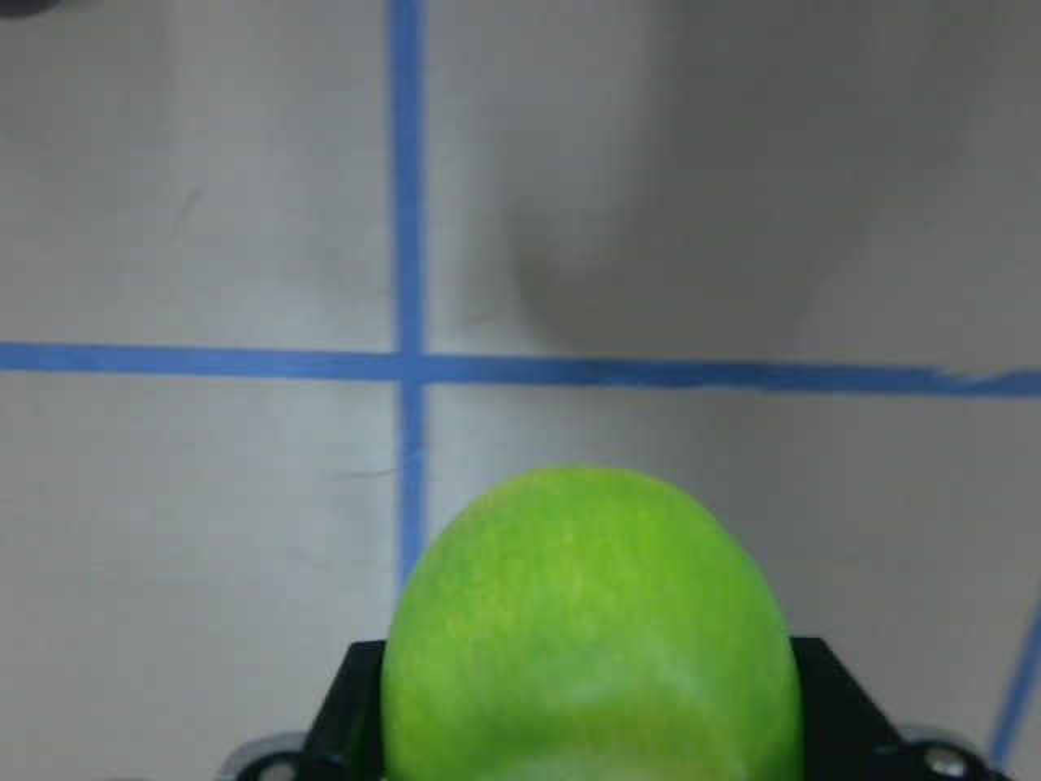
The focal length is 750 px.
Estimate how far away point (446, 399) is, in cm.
26.0
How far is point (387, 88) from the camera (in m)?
0.225
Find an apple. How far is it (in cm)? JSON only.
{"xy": [588, 633], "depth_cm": 13.8}
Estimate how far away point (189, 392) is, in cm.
26.1
